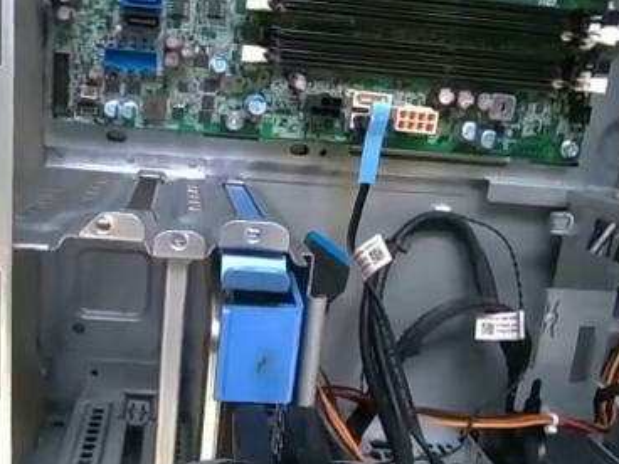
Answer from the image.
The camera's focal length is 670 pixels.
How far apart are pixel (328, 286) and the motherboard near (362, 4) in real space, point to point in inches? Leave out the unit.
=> 4.9
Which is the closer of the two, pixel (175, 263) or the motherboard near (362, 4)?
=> pixel (175, 263)
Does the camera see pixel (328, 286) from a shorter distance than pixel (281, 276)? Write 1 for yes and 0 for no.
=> 0
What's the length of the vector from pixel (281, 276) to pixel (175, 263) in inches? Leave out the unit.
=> 1.1
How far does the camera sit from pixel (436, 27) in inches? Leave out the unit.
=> 11.8
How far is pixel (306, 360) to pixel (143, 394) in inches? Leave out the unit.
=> 6.7
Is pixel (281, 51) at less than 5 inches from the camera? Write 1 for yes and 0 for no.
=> 0
